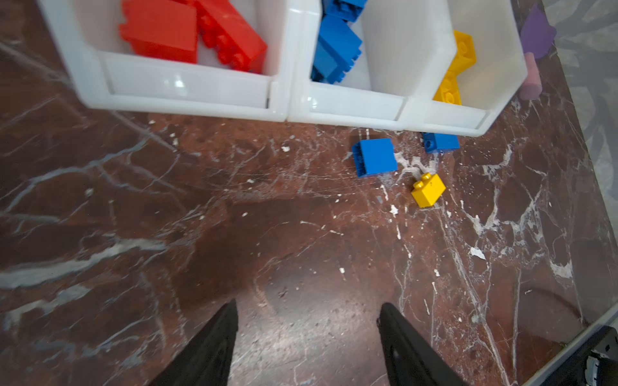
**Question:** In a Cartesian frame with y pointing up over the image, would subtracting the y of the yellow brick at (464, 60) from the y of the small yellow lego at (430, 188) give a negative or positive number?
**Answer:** negative

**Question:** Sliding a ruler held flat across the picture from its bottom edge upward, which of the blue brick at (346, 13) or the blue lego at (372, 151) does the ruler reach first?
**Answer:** the blue lego

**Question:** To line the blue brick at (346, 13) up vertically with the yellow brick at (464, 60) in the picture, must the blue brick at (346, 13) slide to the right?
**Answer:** yes

